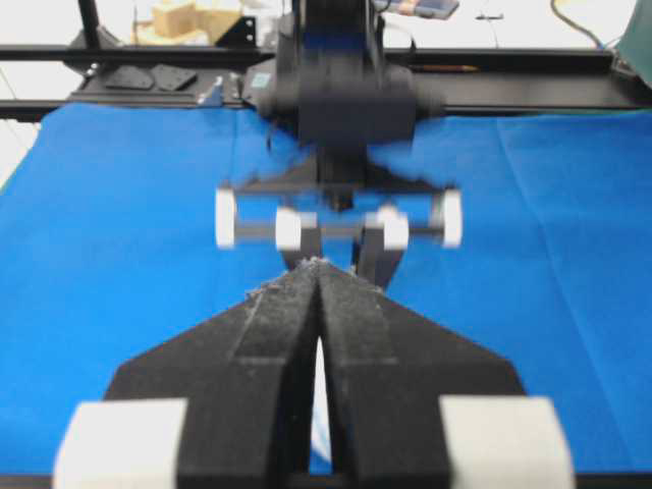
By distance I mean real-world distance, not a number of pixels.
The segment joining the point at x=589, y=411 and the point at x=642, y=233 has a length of 8.7 in.
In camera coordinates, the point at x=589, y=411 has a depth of 16.9 in.
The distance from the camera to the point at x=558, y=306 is 20.0 in.
